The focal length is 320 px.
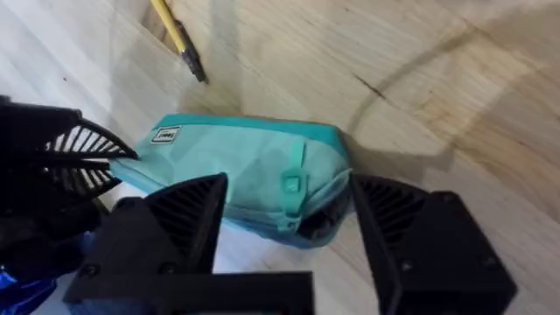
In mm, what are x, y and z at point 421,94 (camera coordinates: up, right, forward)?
(40, 94, 219)

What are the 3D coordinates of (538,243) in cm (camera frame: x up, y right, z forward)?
(-5.8, 16.2, 20.3)

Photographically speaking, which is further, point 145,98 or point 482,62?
point 145,98

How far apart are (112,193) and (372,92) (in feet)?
1.333

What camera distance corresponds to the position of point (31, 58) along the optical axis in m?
0.493

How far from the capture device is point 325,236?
0.225m

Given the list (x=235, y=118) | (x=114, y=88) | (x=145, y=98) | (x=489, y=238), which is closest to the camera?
(x=489, y=238)

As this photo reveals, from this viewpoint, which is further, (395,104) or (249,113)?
(249,113)

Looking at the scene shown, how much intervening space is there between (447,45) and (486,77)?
0.102 ft

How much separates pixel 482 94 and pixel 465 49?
30 mm

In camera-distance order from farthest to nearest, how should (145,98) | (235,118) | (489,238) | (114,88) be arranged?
1. (114,88)
2. (145,98)
3. (235,118)
4. (489,238)

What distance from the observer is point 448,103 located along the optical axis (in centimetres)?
21.1

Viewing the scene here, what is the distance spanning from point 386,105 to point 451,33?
0.197 feet

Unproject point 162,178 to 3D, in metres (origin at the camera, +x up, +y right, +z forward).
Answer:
(-0.021, -0.100, 0.262)

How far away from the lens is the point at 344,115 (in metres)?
0.251

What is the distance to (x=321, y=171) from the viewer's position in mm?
223

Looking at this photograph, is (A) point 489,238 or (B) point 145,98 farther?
(B) point 145,98

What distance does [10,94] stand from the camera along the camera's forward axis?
1.856ft

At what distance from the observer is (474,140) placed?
0.208m

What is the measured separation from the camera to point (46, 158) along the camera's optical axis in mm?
250

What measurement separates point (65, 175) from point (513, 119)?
32.9cm

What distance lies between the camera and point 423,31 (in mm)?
209
